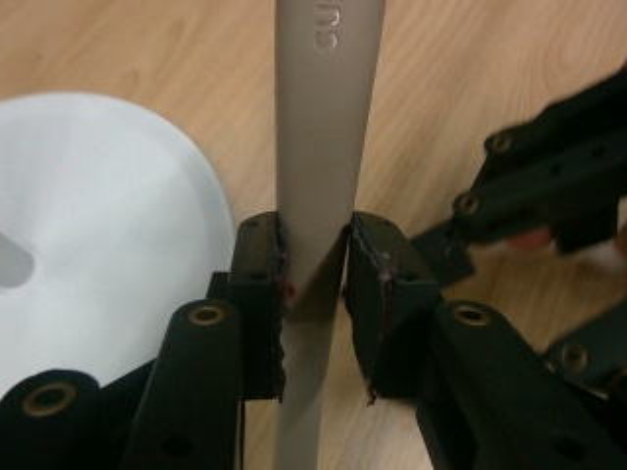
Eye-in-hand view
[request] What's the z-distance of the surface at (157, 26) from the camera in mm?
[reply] 267 millimeters.
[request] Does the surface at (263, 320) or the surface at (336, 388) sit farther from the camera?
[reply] The surface at (336, 388).
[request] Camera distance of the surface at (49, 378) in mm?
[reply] 58 millimeters.
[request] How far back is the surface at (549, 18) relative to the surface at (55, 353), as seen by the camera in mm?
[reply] 106 millimeters.
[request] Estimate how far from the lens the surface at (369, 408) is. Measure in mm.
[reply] 182 millimeters.
